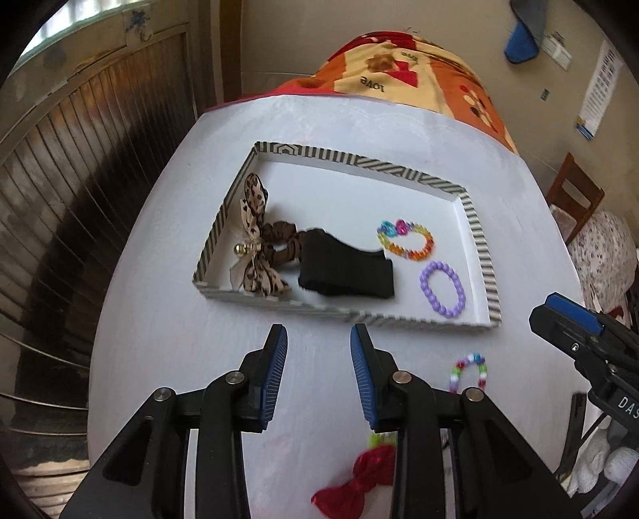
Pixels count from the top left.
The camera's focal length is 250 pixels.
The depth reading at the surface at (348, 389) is 8 inches.
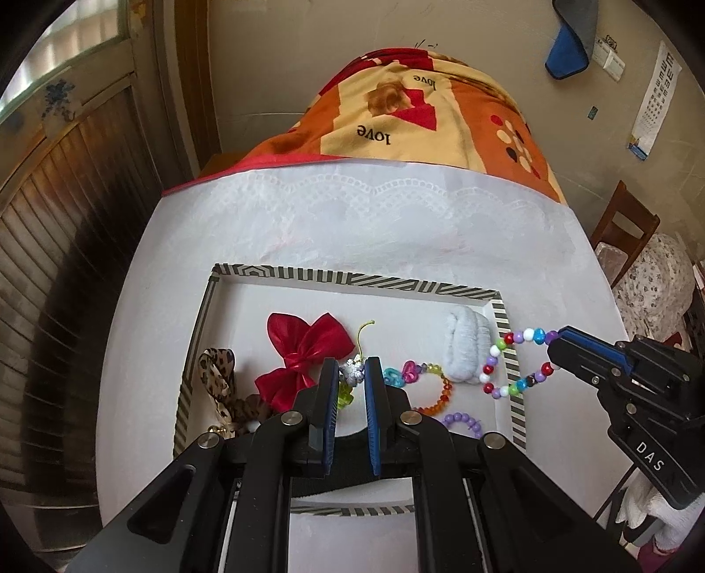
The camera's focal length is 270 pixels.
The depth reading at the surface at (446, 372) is 10 inches.
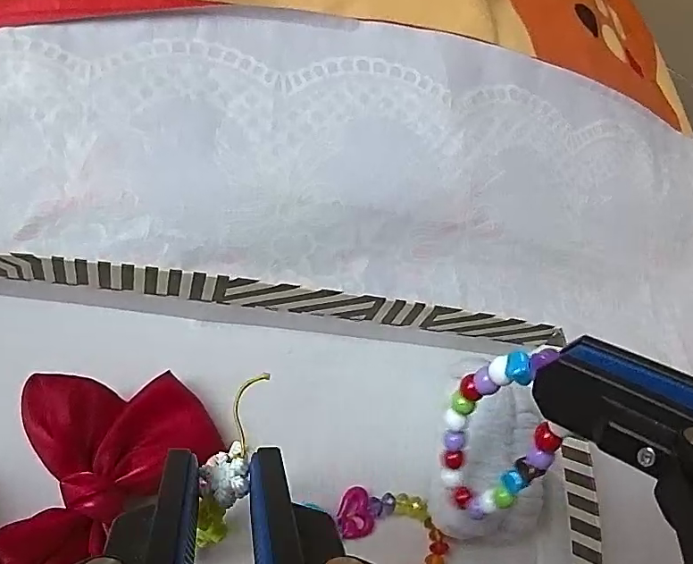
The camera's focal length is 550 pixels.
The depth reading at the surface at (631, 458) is 5 inches.
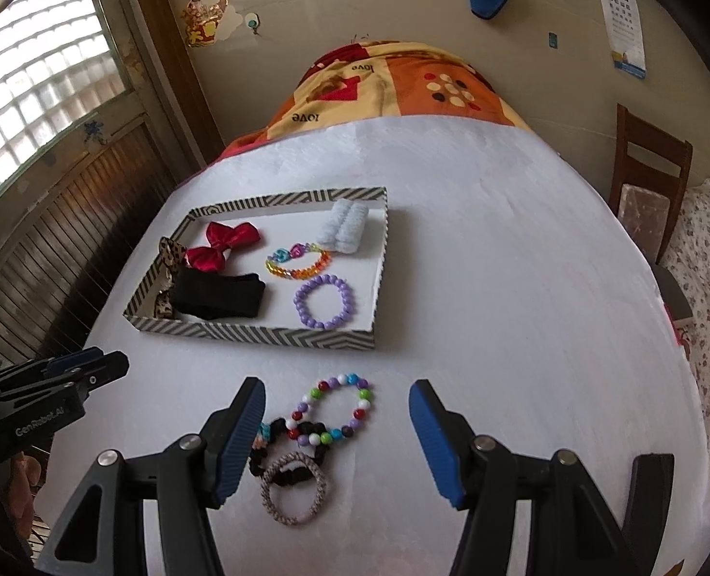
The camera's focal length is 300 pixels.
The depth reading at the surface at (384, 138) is 18 inches.
